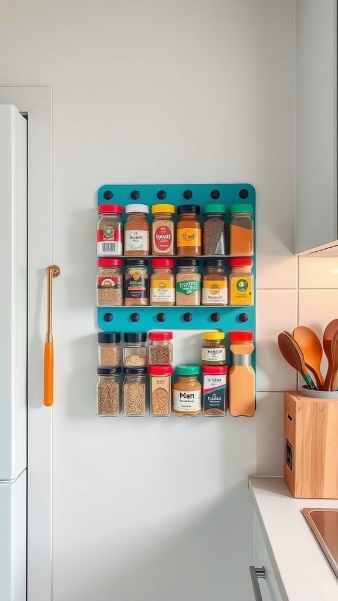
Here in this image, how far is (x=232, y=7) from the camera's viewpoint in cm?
125

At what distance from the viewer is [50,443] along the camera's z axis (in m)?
1.28

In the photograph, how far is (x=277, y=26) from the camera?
1.24m

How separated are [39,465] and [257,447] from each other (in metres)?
0.60

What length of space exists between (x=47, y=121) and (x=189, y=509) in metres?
1.13

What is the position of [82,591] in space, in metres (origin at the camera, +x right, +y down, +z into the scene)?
(-0.24, 0.80, 1.29)

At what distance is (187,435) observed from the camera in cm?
127

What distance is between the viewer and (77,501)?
1288 mm

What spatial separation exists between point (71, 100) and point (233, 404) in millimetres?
931

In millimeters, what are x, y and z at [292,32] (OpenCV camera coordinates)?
(328, -711, 1240)

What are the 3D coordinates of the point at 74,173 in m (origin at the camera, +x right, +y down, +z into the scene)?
(-0.26, -0.35, 1.28)

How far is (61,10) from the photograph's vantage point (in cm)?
127

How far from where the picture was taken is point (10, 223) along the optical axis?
117cm

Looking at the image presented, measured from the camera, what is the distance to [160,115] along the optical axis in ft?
4.15

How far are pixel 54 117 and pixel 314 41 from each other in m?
0.69

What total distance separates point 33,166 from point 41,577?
1.12 meters

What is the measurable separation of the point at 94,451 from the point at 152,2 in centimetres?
123

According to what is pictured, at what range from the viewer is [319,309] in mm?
1268
